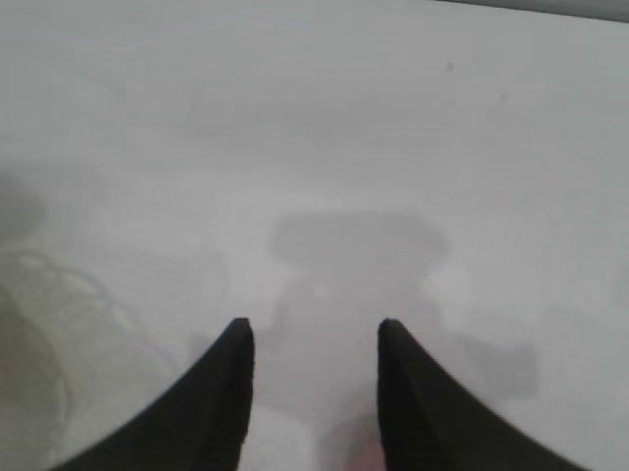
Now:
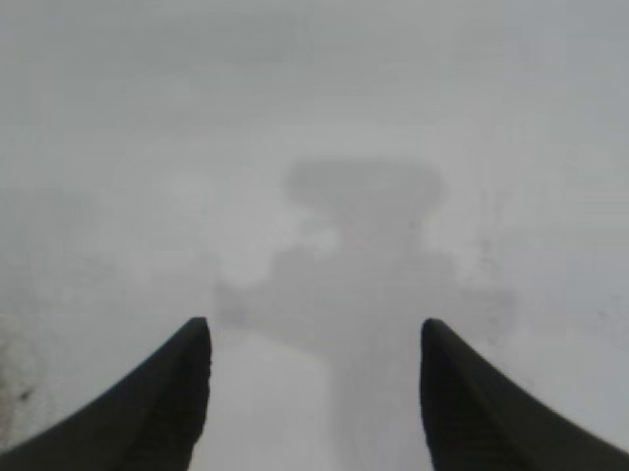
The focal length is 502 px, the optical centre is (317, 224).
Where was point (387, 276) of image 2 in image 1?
out of view
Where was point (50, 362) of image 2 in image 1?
out of view
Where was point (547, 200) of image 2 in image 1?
out of view
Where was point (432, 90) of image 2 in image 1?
out of view
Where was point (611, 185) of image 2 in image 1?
out of view
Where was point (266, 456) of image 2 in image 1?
out of view
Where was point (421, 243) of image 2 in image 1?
out of view
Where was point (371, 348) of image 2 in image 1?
out of view
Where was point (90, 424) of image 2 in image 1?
on the gripper
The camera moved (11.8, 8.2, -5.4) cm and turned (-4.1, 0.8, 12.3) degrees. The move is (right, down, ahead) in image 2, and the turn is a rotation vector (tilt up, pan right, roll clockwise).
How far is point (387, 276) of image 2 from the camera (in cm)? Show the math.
In image 1: out of view, so can't triangulate
Depth ~ 29.1 cm
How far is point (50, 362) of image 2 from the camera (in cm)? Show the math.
In image 1: out of view, so can't triangulate
Depth ~ 31.3 cm
